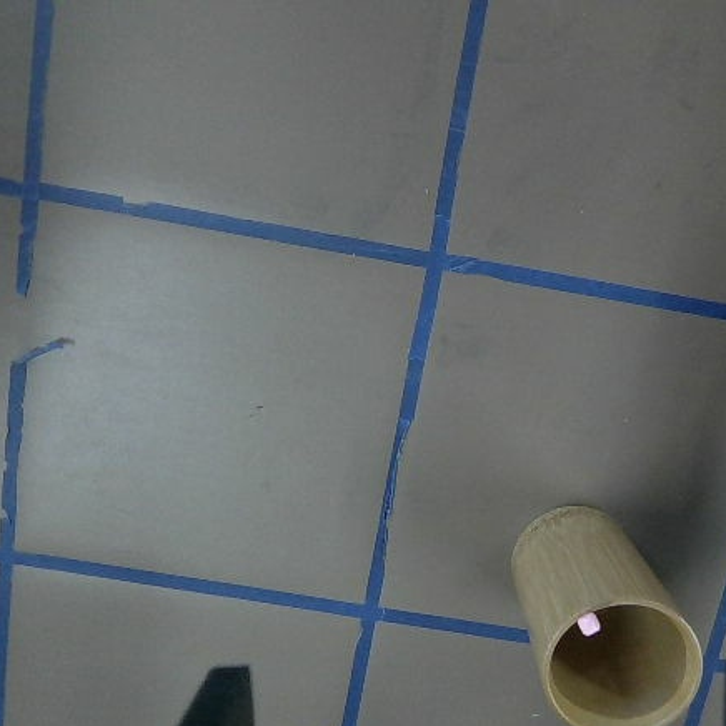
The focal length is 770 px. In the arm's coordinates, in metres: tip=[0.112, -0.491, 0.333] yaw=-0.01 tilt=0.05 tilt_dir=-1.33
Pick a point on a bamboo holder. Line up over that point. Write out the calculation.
Bamboo holder: at (616, 653)
Where the gripper would land: (439, 405)
Gap right in the image ≈ 0.101 m
Gap up in the image ≈ -0.144 m
Image right, in the arm's axes = (cos(yaw), sin(yaw)) = (cos(-0.01), sin(-0.01)) = (1.000, -0.010)
Image up, in the arm's axes = (-sin(yaw), cos(yaw)) = (0.010, 1.000)
Move = gap right * image right + gap up * image up = 0.101 * (1.000, -0.010) + (-0.144) * (0.010, 1.000) = (0.100, -0.145) m
Goal = tip + move = (0.112, -0.491) + (0.100, -0.145) = (0.212, -0.636) m
Length of the move = sqrt(0.100^2 + (-0.145)^2) = 0.176 m
Lined up before the move (within 0.02 m)? 0.176 >= 0.02, so no
